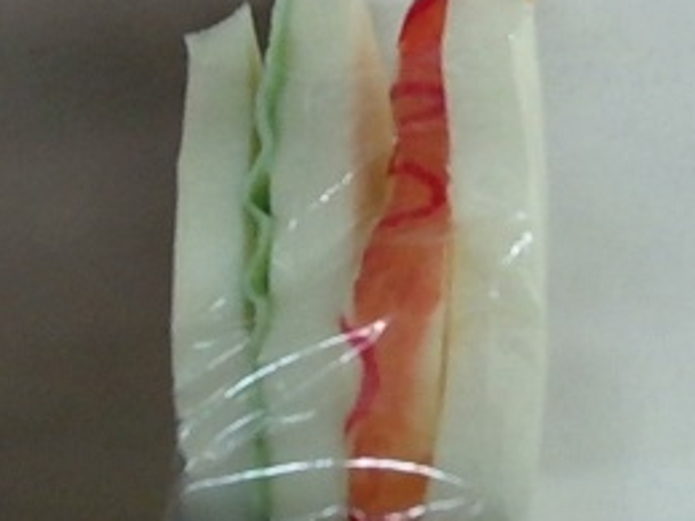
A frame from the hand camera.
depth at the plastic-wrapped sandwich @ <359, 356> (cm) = 12.1
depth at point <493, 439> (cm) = 11.7
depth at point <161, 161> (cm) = 22.4
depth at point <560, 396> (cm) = 23.0
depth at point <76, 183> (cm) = 22.9
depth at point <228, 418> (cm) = 12.3
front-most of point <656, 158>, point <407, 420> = point <407, 420>
